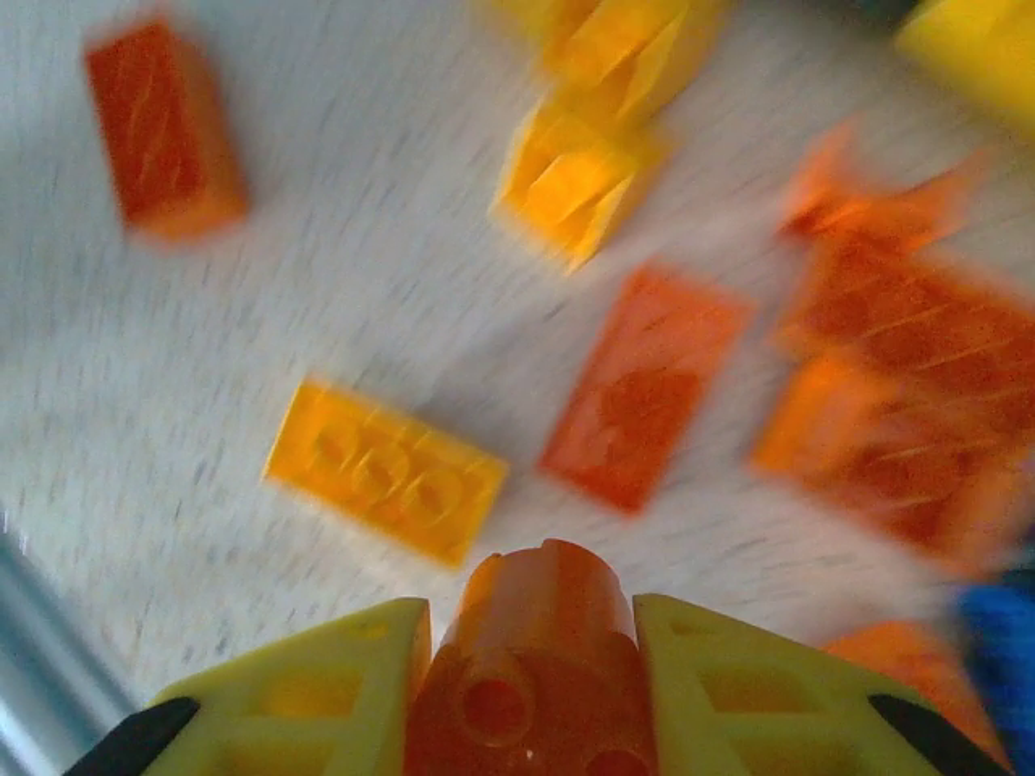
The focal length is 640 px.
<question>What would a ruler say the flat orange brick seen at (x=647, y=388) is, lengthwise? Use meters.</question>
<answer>About 0.063 m, I think.</answer>
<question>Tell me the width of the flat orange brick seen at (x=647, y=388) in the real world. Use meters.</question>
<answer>roughly 0.031 m</answer>
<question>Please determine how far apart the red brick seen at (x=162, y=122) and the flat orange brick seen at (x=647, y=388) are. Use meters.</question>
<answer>About 0.165 m.</answer>
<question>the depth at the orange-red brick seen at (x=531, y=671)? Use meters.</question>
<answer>That's 0.071 m.</answer>
